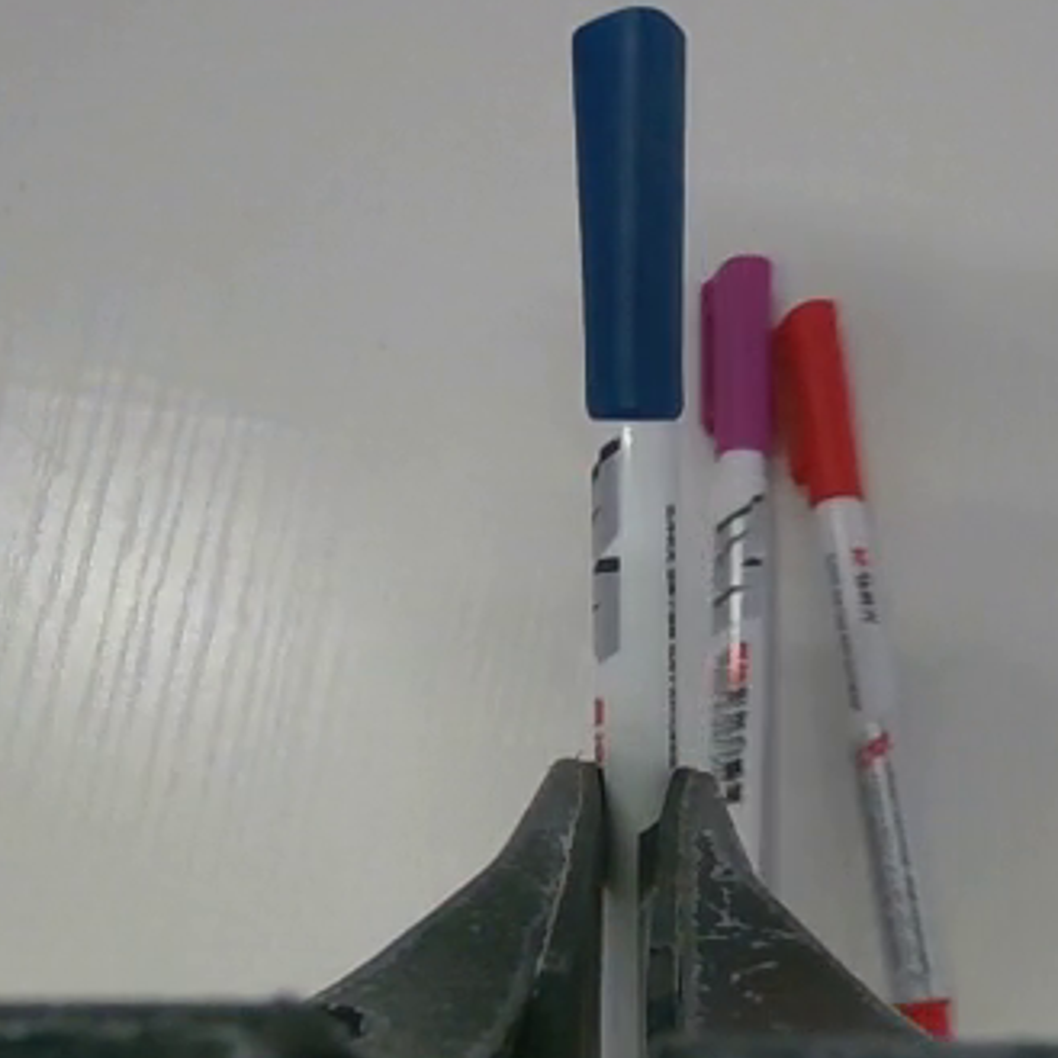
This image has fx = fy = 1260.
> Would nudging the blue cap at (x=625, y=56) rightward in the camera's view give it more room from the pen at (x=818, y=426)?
No
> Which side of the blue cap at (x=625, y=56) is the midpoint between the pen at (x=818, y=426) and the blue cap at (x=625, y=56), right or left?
Right
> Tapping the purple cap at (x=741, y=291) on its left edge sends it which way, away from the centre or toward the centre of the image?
Away from the centre
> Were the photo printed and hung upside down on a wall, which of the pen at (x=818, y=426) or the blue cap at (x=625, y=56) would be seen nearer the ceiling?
The pen
